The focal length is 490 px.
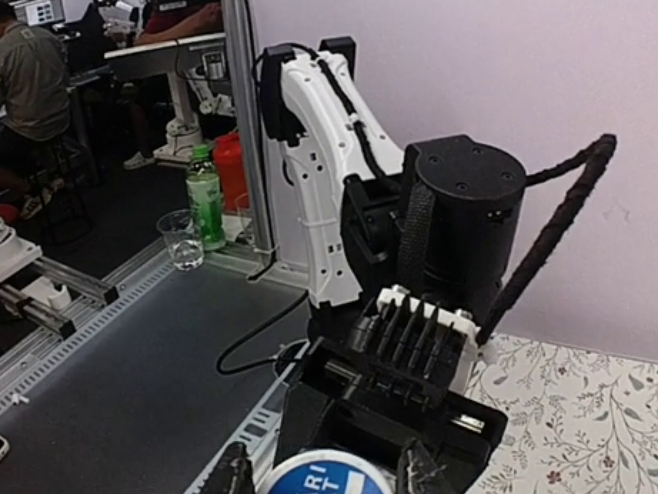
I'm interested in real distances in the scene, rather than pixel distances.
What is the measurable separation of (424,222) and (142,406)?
0.552 metres

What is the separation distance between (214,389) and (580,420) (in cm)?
49.5

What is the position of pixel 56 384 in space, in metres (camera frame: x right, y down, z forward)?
(-0.418, 0.219, 0.653)

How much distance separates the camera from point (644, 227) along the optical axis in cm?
58.1

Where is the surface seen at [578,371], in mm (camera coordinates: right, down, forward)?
(354, 182, 618)

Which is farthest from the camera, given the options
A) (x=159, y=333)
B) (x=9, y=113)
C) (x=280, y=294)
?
(x=9, y=113)

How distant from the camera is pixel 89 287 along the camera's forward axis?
843 millimetres

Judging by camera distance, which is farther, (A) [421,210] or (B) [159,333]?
(B) [159,333]

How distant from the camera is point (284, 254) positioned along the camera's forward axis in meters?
0.898

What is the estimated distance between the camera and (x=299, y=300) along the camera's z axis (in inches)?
31.64

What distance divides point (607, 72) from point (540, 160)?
6.01 inches

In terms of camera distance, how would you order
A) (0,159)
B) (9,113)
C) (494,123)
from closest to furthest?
1. (494,123)
2. (9,113)
3. (0,159)

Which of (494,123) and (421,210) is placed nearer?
(421,210)

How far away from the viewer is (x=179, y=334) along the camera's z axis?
2.470 ft

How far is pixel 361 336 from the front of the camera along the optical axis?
0.146 metres

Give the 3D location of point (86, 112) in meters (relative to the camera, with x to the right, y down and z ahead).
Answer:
(-1.840, -1.000, 3.273)

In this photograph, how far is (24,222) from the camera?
8.362 ft

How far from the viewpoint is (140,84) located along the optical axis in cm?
340.9

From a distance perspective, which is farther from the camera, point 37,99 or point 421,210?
point 37,99

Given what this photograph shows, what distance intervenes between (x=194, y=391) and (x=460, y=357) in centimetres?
57.4

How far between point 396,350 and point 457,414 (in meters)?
0.087

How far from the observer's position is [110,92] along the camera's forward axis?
3.456 metres

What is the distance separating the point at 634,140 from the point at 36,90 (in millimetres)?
2665
